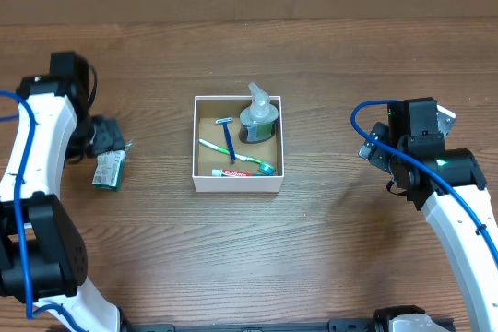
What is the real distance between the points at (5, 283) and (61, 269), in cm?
6.1
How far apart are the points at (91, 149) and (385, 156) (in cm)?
50.8
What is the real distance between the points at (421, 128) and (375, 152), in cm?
14.1
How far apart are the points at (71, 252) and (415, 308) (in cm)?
54.9
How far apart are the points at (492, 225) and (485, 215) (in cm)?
1.3
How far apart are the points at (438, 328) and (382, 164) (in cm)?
25.7
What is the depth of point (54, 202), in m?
0.45
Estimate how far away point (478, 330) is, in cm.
43.5
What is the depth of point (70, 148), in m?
0.75
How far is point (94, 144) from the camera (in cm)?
75.7
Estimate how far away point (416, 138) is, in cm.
55.8
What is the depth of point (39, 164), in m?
0.49
